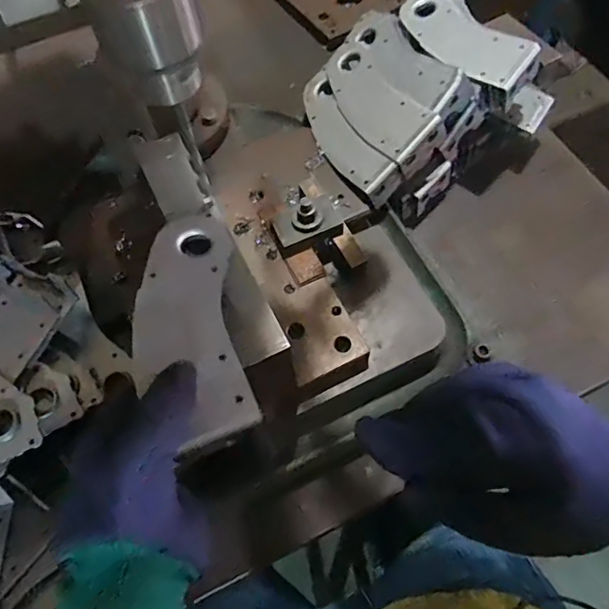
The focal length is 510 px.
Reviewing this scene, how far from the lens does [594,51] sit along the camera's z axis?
1.172 meters

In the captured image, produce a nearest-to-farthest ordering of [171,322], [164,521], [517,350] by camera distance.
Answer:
[164,521] < [171,322] < [517,350]

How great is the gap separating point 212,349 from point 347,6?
0.677 m

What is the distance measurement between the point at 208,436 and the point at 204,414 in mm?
12

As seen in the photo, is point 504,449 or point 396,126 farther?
point 396,126

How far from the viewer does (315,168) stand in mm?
547

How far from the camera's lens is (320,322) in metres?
0.445

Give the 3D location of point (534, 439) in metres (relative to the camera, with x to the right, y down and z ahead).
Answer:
(0.123, 0.072, 0.271)

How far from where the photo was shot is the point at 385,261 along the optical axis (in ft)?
1.622

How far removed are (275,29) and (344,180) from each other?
1.271 ft

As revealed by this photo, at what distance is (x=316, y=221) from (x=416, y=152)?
143 millimetres

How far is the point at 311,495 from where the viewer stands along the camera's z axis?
47.3cm

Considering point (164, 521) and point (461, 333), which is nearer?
point (164, 521)

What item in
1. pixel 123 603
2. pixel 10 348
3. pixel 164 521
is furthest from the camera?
pixel 10 348

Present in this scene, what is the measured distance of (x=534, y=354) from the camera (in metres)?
0.537

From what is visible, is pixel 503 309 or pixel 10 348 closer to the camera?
pixel 10 348

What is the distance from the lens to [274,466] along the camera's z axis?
0.433m

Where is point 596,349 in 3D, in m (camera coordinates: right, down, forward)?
(0.304, 0.047, 0.529)

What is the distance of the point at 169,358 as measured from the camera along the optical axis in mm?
300

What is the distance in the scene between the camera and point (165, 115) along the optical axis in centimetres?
53.2

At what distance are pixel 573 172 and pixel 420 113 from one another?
24.2 centimetres

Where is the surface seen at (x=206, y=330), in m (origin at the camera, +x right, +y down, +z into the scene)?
(-0.061, 0.016, 0.319)

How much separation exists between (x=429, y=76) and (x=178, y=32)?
345 mm
